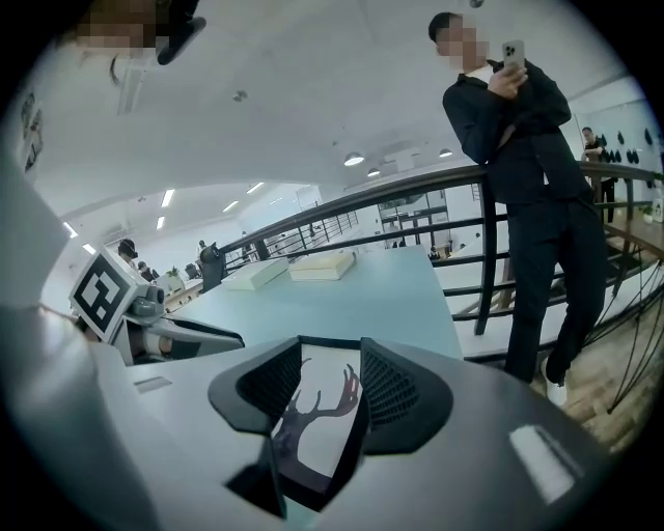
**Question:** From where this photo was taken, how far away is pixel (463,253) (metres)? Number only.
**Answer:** 1.576

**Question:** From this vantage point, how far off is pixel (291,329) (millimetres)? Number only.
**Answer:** 310

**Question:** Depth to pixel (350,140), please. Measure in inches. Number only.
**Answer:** 145.9

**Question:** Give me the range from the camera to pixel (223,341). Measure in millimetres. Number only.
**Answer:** 138

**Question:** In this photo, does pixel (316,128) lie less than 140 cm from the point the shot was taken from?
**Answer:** no

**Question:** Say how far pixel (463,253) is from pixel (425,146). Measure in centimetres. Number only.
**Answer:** 468.0

